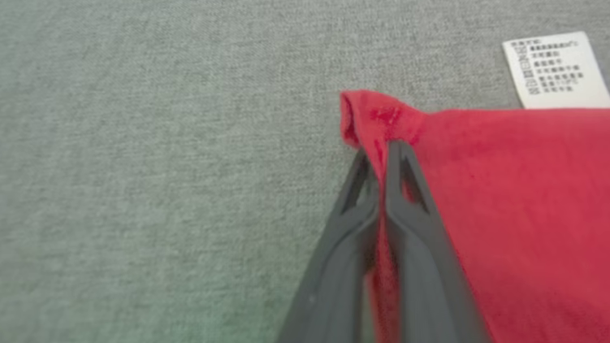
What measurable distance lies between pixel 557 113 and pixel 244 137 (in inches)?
3.57

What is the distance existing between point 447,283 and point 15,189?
116 mm

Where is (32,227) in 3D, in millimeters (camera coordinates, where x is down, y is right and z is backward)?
(14, -69, -113)

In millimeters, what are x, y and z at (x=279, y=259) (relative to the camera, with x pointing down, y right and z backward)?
(21, -6, -96)

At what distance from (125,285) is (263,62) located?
0.07 meters

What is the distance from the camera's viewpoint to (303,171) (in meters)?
0.11

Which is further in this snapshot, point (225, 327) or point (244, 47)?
point (244, 47)

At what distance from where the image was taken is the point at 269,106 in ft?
0.39

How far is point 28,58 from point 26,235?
0.07m

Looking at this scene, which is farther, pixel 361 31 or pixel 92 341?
pixel 361 31

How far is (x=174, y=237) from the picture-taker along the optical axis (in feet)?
0.34

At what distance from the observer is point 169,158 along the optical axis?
11.5 centimetres

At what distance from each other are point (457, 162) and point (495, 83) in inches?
1.08

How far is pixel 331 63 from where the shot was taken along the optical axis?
122mm

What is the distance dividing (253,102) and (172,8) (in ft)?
0.19

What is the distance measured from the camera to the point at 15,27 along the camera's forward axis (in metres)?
0.16

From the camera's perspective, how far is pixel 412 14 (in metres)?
0.13

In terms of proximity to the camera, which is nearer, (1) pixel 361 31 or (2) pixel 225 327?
(2) pixel 225 327

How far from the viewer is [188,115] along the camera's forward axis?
0.12 metres

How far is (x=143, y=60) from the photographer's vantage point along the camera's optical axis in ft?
0.45

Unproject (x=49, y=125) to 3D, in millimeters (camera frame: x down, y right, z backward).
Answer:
(-14, -75, -129)
